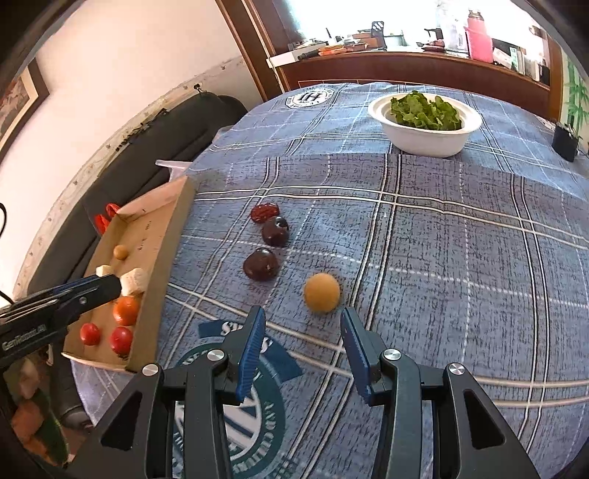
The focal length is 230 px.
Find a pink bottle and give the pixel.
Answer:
[479,35]

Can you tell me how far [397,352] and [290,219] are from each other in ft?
0.595

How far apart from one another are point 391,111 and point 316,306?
0.256 metres

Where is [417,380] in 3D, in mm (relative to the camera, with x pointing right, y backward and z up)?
(39, -59, -42)

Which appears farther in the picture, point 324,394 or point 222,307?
point 222,307

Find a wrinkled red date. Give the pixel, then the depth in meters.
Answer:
[264, 212], 0.230 meters

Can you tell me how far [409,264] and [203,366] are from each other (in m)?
0.155

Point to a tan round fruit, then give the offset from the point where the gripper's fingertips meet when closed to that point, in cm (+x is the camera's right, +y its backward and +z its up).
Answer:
(321,292), offset (1.4, -2.3, 1.0)

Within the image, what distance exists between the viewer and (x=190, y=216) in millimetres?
307

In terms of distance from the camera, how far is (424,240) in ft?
0.552

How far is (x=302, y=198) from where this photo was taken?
0.249 meters

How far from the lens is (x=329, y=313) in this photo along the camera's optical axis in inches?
6.33

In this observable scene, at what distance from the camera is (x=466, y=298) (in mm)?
128

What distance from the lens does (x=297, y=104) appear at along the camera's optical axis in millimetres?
458

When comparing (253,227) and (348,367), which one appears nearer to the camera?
(348,367)

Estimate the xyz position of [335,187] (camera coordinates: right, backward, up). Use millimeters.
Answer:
(38, -238, 72)

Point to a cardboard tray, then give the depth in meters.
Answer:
(172, 236), 0.258 meters

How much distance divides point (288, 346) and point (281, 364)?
14 millimetres

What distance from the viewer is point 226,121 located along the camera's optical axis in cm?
105.6

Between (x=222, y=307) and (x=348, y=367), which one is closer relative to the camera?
(x=348, y=367)

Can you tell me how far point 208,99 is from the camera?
96.4 cm
